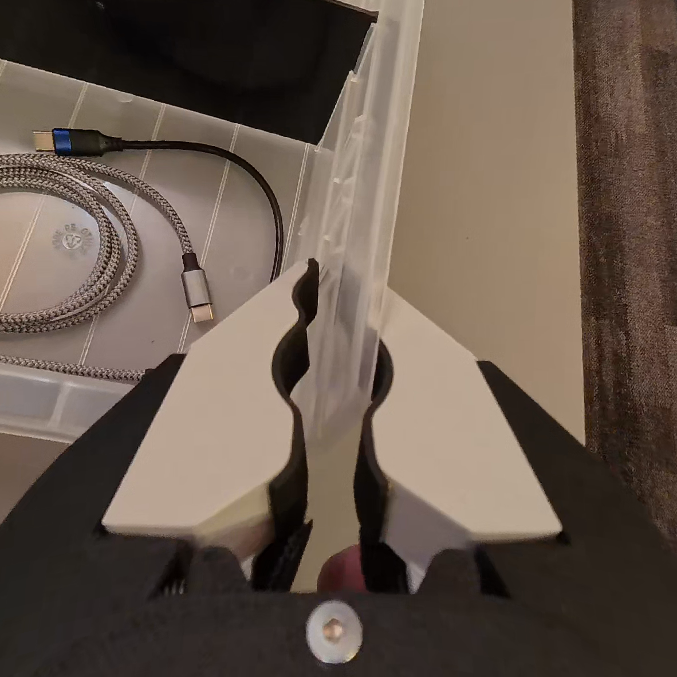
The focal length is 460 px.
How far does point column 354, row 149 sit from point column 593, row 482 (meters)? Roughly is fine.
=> 0.10m
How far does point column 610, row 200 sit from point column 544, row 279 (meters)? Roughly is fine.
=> 1.33m
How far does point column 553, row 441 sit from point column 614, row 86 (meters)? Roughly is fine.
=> 1.80m
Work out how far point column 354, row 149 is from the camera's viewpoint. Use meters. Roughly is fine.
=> 0.13m
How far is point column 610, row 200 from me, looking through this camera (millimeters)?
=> 1320mm
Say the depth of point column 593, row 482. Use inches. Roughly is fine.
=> 3in
